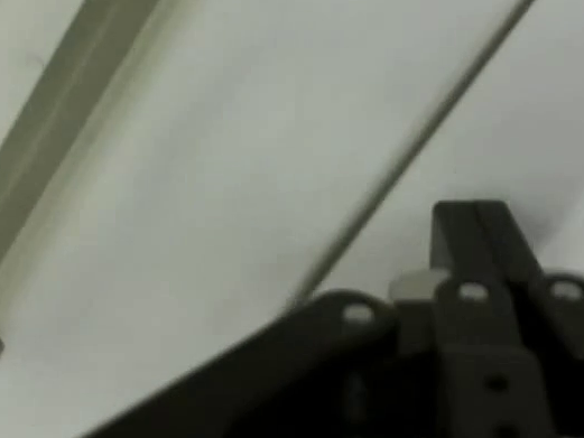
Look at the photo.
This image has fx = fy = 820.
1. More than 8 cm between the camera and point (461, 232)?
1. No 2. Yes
2
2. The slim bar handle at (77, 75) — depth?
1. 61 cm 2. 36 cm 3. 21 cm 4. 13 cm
3
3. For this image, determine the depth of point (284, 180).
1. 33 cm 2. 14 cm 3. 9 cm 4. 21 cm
4
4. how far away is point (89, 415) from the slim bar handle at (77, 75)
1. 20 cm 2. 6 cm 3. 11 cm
3
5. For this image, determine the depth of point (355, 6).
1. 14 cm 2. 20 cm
2
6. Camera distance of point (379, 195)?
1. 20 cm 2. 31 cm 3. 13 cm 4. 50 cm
1
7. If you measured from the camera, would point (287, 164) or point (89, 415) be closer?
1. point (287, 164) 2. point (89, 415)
1
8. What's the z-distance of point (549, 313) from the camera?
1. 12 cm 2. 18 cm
1
